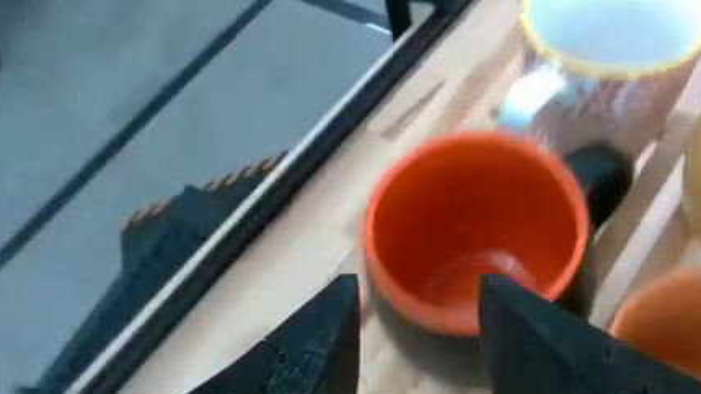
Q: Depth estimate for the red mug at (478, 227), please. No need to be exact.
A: approx. 24 centimeters
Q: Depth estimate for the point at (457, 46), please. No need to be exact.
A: approx. 65 centimeters
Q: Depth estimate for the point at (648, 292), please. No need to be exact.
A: approx. 18 centimeters
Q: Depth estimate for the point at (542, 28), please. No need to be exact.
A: approx. 25 centimeters
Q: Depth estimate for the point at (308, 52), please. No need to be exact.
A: approx. 212 centimeters
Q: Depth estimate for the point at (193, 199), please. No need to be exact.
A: approx. 98 centimeters
